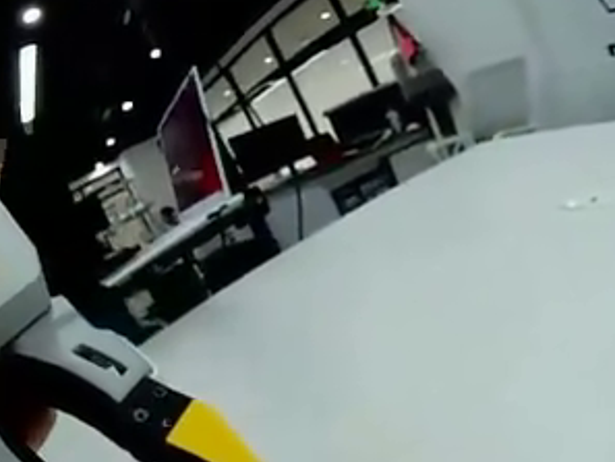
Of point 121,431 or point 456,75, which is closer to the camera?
point 121,431

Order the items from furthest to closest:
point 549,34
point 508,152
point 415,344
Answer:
point 549,34
point 508,152
point 415,344

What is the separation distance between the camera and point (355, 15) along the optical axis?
10.581ft

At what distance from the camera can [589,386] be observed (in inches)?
6.46

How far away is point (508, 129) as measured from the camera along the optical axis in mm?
2066

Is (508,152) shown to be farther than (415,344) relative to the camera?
Yes

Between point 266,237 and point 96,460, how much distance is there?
58.1cm

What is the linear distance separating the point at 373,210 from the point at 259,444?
1.768ft

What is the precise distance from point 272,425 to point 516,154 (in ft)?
2.301

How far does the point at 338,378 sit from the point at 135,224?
3.917m

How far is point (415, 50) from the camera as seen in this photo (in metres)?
2.451

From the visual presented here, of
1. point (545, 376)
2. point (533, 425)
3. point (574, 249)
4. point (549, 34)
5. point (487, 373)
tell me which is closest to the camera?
point (533, 425)

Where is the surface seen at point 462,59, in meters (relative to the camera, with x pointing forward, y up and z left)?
(2.163, 0.974, -0.817)

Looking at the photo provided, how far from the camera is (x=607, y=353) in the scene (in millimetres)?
178

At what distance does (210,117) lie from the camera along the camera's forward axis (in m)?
0.679

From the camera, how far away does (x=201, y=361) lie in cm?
40.1

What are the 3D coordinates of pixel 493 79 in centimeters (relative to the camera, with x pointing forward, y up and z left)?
(204.5, 82.9, -93.8)

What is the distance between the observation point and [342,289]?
16.87 inches

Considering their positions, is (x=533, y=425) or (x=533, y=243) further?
(x=533, y=243)

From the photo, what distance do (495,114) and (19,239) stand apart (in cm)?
232.4

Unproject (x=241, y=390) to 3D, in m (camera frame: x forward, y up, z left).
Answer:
(0.310, -0.118, 0.051)

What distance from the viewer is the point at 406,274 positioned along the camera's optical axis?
39.2 cm

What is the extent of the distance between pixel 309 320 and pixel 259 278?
24.0cm
